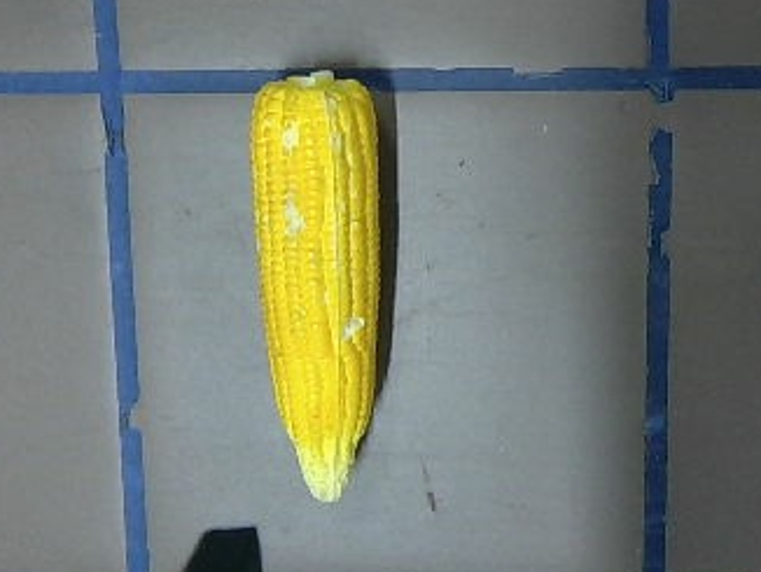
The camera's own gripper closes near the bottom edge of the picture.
Before approaching the corn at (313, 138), the arm must first move 8.6 centimetres left and 3.7 centimetres up.
Along the gripper's pointing direction, the corn lies ahead of the fingertips by 27.2 centimetres.
